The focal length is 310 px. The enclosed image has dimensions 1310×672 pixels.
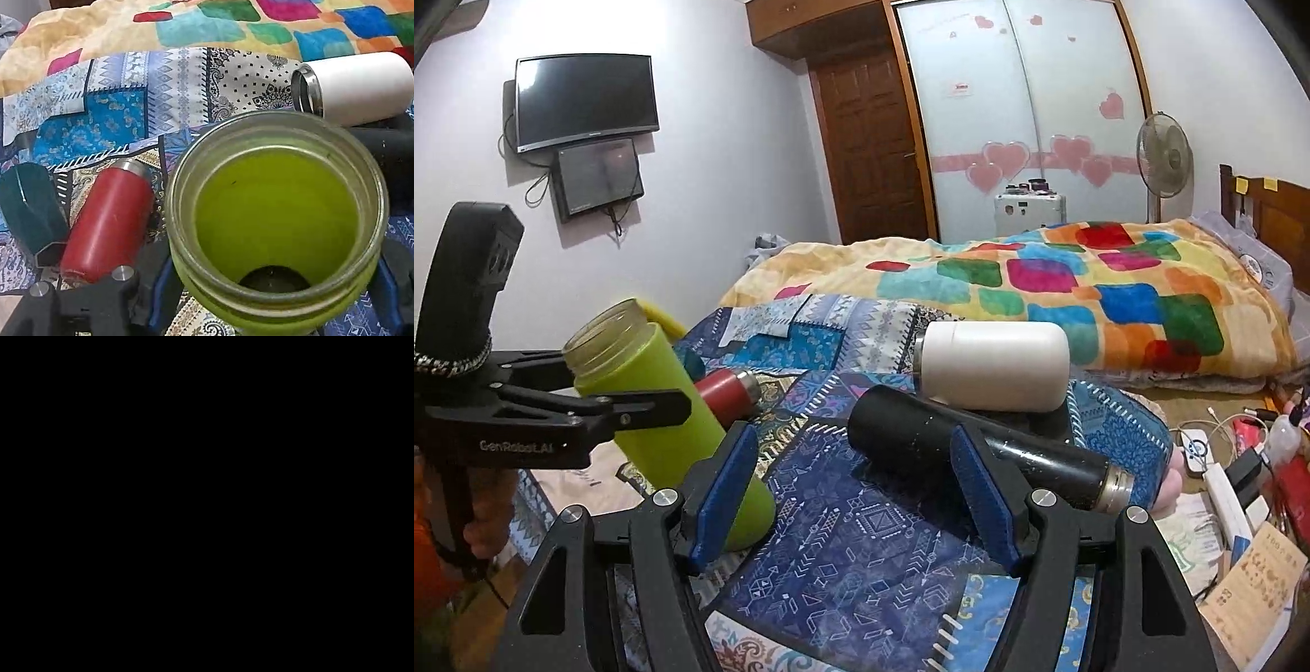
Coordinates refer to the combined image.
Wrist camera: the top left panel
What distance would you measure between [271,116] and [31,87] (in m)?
0.654

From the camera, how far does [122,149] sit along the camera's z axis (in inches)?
14.93

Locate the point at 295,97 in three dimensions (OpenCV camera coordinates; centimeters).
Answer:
(10.6, -8.4, 34.7)

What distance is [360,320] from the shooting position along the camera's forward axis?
18.8 cm

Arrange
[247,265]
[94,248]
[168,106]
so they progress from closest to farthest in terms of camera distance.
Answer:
[247,265] → [94,248] → [168,106]

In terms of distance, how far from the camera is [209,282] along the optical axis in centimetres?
7.4

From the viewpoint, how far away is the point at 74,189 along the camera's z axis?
33.9 centimetres

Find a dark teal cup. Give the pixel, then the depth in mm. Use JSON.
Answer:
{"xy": [28, 203], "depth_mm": 254}

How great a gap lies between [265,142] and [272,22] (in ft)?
2.155

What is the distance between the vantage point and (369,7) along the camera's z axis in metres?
0.681

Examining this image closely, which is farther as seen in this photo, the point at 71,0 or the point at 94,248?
the point at 71,0

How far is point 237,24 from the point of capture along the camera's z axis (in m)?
0.608

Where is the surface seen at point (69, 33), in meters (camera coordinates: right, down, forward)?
(-0.379, -0.328, 0.683)

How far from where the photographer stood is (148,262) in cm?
9.1

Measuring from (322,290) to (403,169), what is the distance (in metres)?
0.210

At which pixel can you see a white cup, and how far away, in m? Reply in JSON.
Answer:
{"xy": [355, 87], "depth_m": 0.281}

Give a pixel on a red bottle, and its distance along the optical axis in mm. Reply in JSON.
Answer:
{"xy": [107, 218], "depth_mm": 236}

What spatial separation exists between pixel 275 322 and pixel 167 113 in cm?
47.8

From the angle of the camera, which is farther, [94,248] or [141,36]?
[141,36]

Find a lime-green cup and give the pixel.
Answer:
[278, 213]

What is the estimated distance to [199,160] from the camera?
93mm
